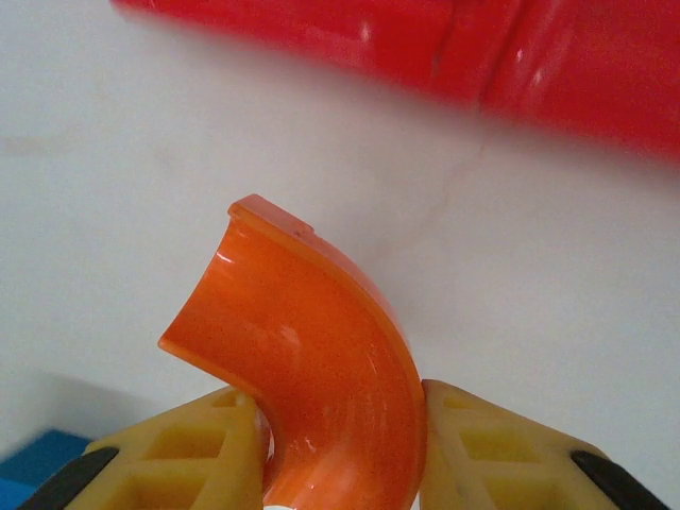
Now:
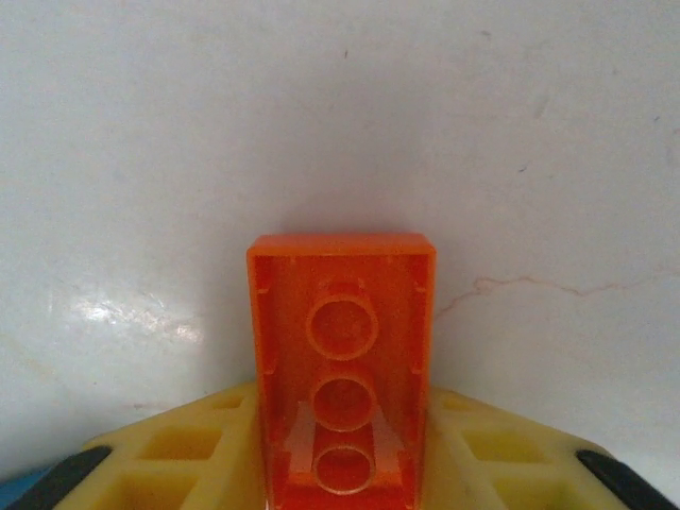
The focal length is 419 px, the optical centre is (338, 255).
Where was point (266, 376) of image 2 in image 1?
moved
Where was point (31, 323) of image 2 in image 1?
out of view
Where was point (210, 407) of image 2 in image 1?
on the gripper
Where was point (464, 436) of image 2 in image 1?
on the gripper
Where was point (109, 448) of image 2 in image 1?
on the gripper
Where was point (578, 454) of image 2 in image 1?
on the gripper
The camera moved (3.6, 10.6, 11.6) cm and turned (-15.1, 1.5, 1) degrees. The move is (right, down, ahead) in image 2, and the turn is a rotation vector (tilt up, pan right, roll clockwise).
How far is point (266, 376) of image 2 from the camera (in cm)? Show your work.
In image 1: it moved, so can't triangulate
Estimated depth ≈ 7.7 cm
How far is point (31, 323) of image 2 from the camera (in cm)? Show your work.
In image 1: out of view, so can't triangulate
Estimated depth ≈ 8.9 cm
